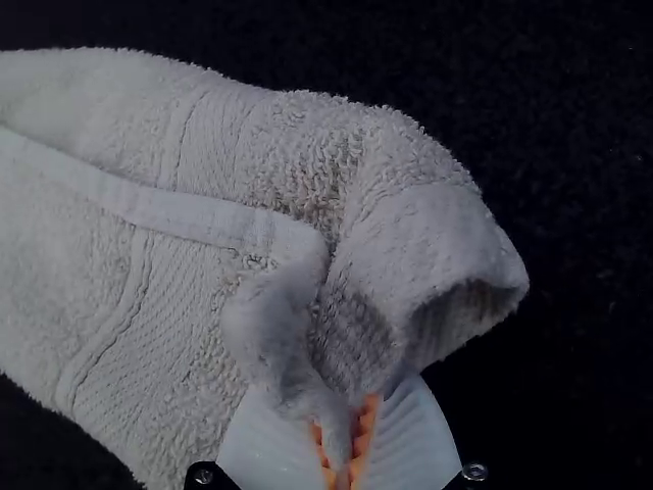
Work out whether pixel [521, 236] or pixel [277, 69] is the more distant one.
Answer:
pixel [277, 69]
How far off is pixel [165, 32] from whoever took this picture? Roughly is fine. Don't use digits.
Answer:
one hundred sixty-six millimetres
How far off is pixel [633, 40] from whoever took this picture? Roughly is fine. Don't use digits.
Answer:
one hundred six millimetres
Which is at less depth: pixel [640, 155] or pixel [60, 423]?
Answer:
pixel [640, 155]
